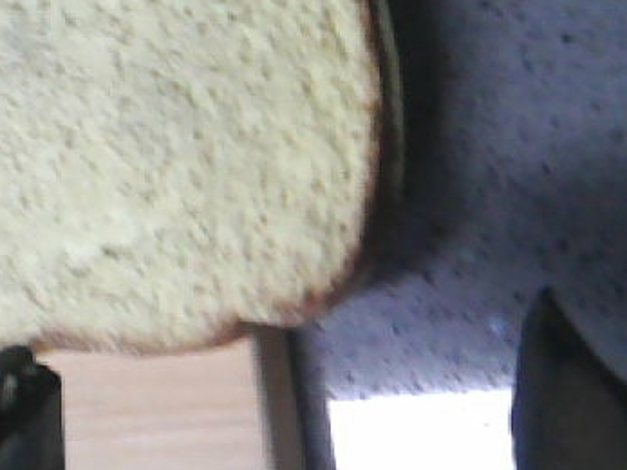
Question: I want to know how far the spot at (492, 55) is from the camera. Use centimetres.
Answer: Somewhere near 20.9 centimetres.

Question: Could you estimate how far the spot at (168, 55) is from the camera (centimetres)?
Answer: It's 20.8 centimetres away.

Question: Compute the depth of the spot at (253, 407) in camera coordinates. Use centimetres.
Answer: About 21.9 centimetres from the camera.

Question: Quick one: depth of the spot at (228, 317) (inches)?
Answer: About 8.0 inches.

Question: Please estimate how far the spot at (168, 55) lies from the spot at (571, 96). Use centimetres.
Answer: Roughly 9.3 centimetres in a straight line.

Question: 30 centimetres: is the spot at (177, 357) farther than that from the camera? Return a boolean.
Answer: false

